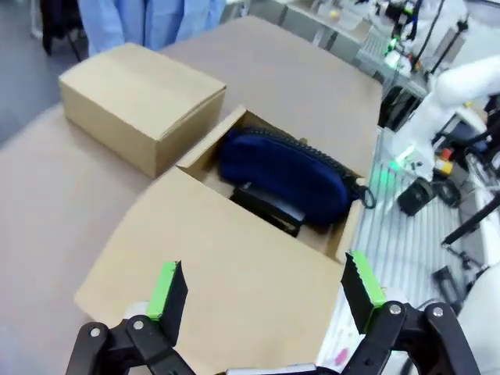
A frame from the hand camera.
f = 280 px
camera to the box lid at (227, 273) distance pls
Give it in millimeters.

283 mm.

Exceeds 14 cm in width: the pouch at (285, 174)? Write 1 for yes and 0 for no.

0

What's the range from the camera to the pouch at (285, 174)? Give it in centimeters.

40.5 cm.

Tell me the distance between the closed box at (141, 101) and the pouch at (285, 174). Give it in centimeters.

24.0 cm.

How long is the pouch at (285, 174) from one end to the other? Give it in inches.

8.4 in.

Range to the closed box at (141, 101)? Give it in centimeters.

38.8 cm.

